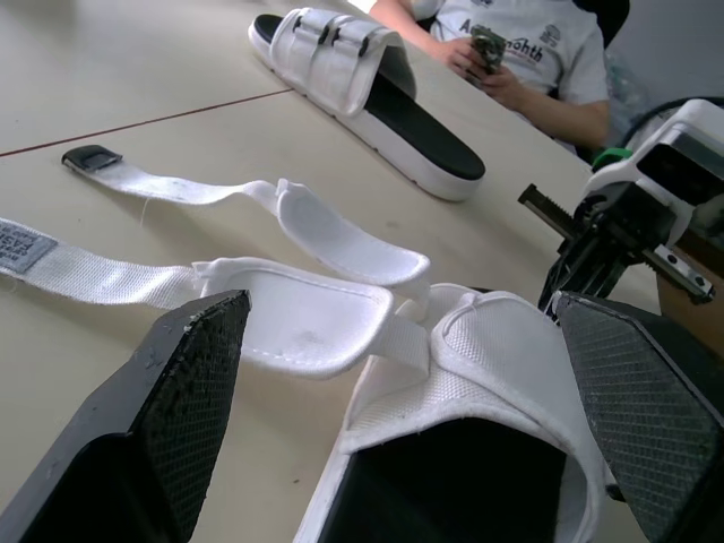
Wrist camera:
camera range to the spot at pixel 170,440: 6.3 centimetres
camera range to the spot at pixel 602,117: 95.2 centimetres
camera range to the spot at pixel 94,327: 16.3 centimetres
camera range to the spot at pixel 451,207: 37.3 centimetres
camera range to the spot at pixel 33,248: 17.0 centimetres
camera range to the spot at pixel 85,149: 22.5 centimetres
